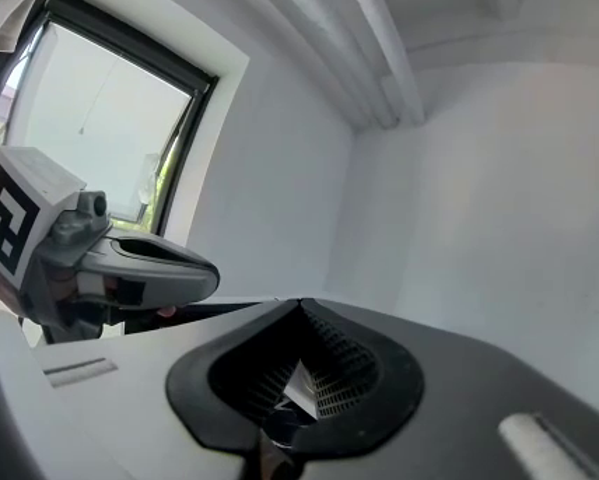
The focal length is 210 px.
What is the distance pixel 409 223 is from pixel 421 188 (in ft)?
0.66

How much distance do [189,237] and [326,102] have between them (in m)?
1.02

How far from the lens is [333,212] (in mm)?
1332

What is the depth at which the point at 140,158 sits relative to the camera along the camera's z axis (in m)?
0.88

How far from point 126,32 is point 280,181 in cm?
96.6

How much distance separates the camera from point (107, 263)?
116 mm

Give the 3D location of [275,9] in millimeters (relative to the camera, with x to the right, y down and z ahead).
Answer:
(-101, -926, 546)

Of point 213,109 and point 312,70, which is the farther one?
point 312,70

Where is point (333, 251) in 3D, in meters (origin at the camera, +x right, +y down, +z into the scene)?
(0.222, 0.075, 1.380)

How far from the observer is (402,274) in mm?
1083

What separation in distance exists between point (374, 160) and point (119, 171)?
1453 millimetres

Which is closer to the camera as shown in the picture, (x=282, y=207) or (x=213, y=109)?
(x=213, y=109)

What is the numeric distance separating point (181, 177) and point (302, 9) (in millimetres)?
865

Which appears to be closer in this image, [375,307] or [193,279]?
[193,279]

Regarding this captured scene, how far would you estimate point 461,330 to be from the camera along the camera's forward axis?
34.14 inches

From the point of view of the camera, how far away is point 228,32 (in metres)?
0.54

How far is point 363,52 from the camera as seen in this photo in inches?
27.22

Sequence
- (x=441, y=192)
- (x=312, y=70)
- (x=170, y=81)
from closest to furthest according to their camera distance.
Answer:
1. (x=170, y=81)
2. (x=312, y=70)
3. (x=441, y=192)

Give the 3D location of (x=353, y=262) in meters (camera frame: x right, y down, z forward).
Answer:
(0.326, 0.141, 1.284)

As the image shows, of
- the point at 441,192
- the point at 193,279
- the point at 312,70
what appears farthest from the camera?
the point at 441,192

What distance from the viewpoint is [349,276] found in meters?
1.29

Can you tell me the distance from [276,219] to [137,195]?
0.78 meters

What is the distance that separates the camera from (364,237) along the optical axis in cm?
124.3
